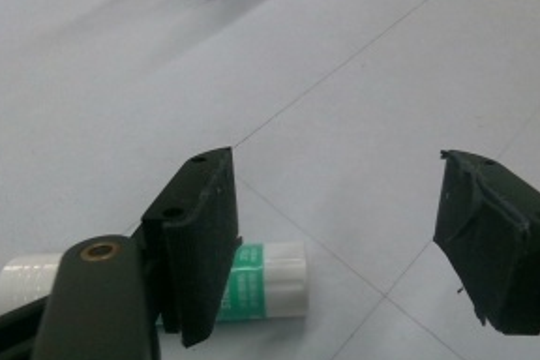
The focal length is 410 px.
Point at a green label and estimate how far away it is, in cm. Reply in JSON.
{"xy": [242, 297], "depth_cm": 12.8}
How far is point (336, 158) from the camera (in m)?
0.183
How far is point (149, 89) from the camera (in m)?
0.202
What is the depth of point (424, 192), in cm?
17.4
